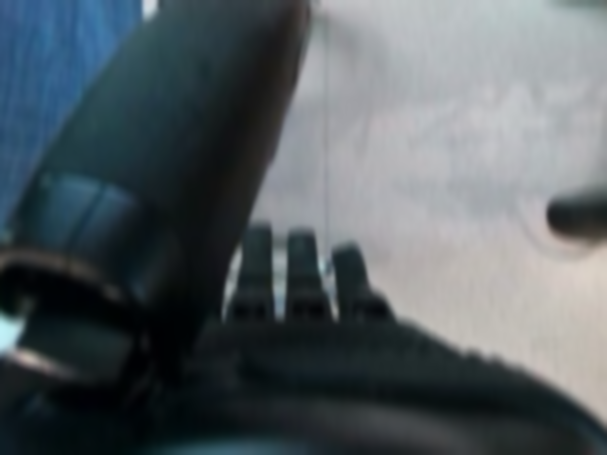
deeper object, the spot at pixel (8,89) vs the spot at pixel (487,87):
The spot at pixel (487,87).
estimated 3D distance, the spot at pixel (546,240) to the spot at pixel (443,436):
60 cm.
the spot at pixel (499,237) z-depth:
58 cm.
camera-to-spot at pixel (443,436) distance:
5 cm.
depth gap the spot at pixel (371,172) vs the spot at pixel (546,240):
10 cm.
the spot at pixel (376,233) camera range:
66 cm.
